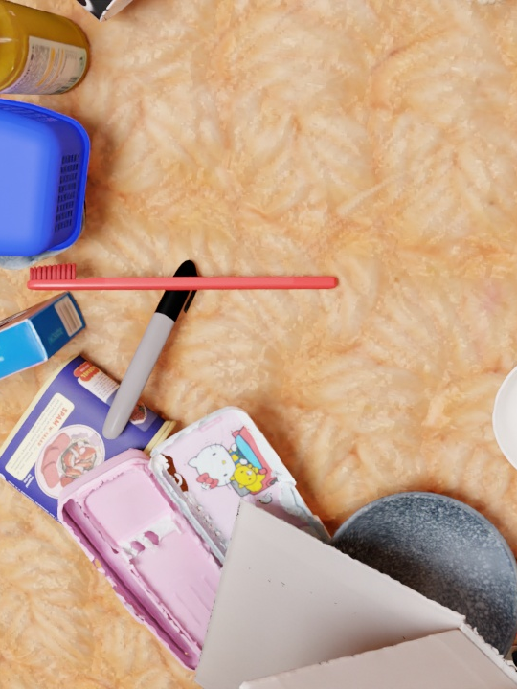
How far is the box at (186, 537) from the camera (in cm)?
63.1
